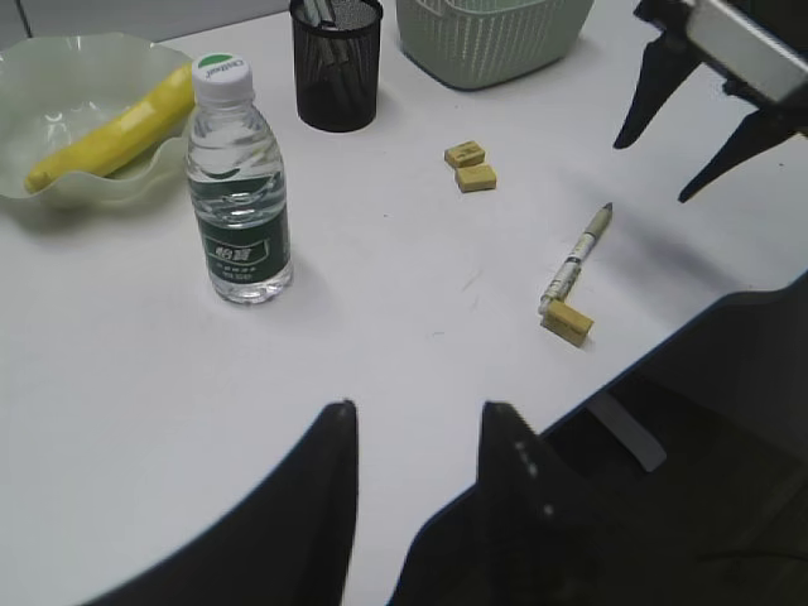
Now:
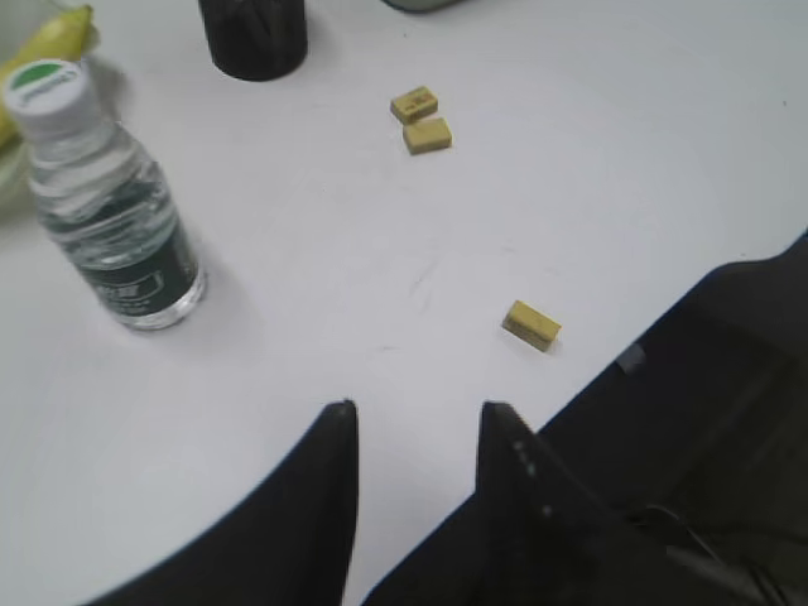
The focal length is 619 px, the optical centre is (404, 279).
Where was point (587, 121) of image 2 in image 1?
[610, 178]
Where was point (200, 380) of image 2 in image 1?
[281, 346]
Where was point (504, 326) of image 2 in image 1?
[542, 324]
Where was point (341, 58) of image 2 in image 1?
[404, 121]
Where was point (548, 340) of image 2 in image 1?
[582, 333]
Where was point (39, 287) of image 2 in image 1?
[151, 267]
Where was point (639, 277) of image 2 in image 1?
[660, 295]
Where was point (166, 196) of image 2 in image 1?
[282, 179]
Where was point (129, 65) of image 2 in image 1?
hidden
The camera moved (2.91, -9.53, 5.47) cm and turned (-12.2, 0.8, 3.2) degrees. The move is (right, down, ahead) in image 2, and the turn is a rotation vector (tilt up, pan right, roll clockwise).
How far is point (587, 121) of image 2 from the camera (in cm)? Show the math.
In image 1: (610, 178)
Lens distortion: small
Corrected for the turn = (610, 178) rotated by (12.2, -0.8, -3.2) degrees = (603, 24)
Disparity in y = 24 - 121 = -97 px
Pixels from centre = 24 - 279 = -255 px
Depth = (focal length × move down - pixels from centre × move ahead) / disparity = (619 × (-9.53) - (-255) × 5.47) / (-97) = (-5899.07 - (-1394.85)) / (-97) = -4504.22 / (-97) = 46.4 cm
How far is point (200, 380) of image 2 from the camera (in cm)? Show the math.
In image 1: (281, 346)
Lens distortion: small
Corrected for the turn = (281, 346) rotated by (12.2, -0.8, -3.2) degrees = (272, 221)
Disparity in y = 221 - 380 = -159 px
Pixels from centre = 221 - 279 = -58 px
Depth = (focal length × move down - pixels from centre × move ahead) / disparity = (619 × (-9.53) - (-58) × 5.47) / (-159) = (-5899.07 - (-317.26)) / (-159) = -5581.81 / (-159) = 35.1 cm
